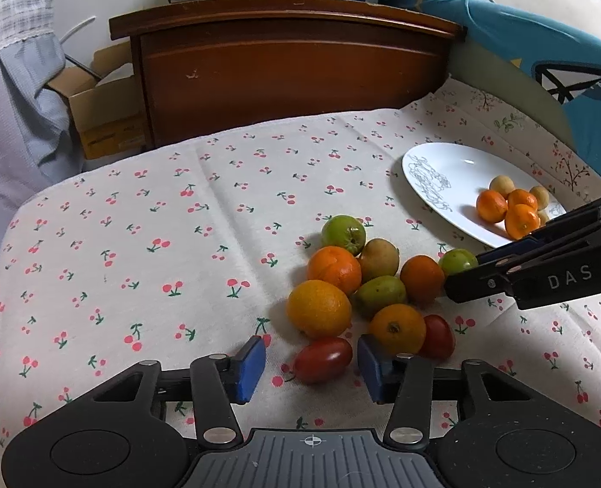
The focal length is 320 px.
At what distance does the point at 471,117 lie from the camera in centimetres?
38.3

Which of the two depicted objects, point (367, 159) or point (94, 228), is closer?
point (94, 228)

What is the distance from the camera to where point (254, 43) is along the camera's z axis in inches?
13.28

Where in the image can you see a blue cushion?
(569, 78)

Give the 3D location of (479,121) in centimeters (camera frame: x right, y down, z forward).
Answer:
(24.8, -17.8, 37.5)

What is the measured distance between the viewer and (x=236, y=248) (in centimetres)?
22.2

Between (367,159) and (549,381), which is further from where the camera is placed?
(367,159)

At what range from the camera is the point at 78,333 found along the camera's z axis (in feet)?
0.53

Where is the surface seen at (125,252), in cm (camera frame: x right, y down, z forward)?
(-13.2, 0.4, 21.4)

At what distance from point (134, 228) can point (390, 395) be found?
225mm

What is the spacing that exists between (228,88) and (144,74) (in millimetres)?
111

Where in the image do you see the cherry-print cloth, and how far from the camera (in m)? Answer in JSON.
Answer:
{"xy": [185, 236], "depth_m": 0.229}

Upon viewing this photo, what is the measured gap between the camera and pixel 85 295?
0.18 meters

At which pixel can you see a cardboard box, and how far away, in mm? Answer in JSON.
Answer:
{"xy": [100, 108], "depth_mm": 418}

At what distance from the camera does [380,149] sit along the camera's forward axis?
347 millimetres

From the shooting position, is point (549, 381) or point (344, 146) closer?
point (549, 381)

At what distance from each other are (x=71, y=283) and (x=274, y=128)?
0.28m

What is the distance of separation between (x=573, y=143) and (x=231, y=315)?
40.6 cm

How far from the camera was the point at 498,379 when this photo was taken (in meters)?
0.07

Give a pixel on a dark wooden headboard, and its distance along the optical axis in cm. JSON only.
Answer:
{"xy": [288, 70], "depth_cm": 37.6}

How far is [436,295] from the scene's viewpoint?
18.7cm
